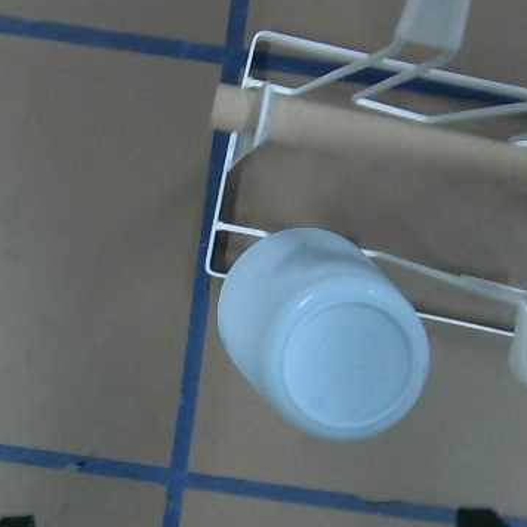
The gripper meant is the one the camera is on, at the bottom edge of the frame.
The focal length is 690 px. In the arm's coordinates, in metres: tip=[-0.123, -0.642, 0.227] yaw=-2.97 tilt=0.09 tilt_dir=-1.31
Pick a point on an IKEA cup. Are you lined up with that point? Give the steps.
IKEA cup: at (317, 329)
Where the gripper would land: (217, 371)
Offset right in the image ≈ 0.029 m
Offset up in the image ≈ 0.039 m
Image right, in the arm's axes = (cos(yaw), sin(yaw)) = (cos(-2.97), sin(-2.97)) = (-0.985, -0.171)
Image up, in the arm's axes = (-sin(yaw), cos(yaw)) = (0.171, -0.985)
Move = offset right * image right + offset up * image up = 0.029 * (-0.985, -0.171) + 0.039 * (0.171, -0.985) = (-0.022, -0.043) m
Goal = tip + move = (-0.123, -0.642) + (-0.022, -0.043) = (-0.145, -0.685) m
Length of the move = sqrt((-0.022)^2 + (-0.043)^2) = 0.048 m
Lined up (within 0.02 m)? 0.048 >= 0.02, so no
